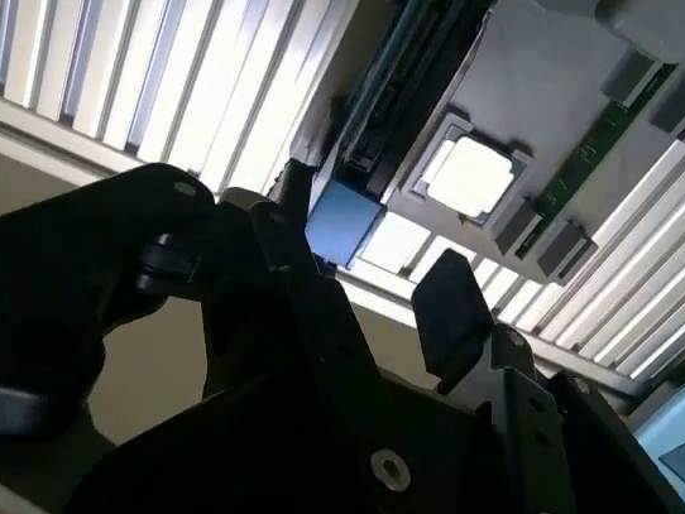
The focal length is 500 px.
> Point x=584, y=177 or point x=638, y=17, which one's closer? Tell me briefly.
Point x=638, y=17 is nearer.
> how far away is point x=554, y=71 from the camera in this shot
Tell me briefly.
The depth is 10.8 inches.
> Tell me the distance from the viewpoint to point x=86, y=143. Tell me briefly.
The depth is 12.4 inches.
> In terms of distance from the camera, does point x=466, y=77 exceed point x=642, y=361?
Nope
